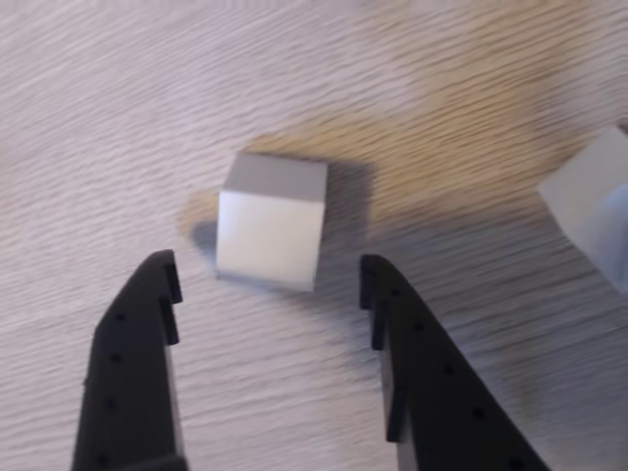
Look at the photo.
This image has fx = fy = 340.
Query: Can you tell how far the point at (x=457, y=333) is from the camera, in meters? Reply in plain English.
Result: From the lens, the point at (x=457, y=333) is about 0.135 meters away.
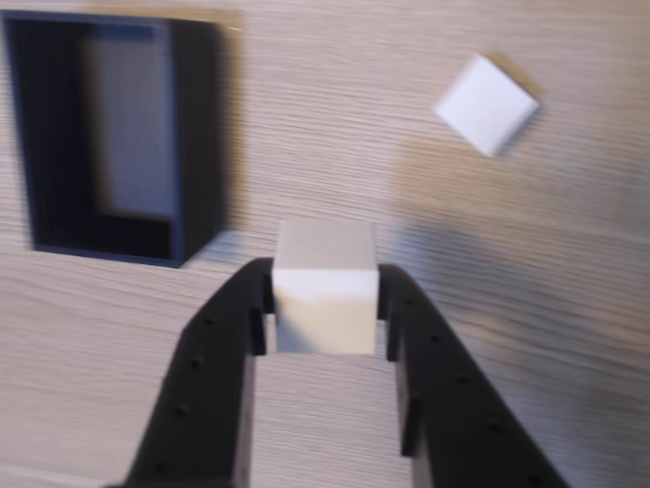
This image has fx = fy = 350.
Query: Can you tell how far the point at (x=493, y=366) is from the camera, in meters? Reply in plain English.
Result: From the lens, the point at (x=493, y=366) is about 0.200 meters away.
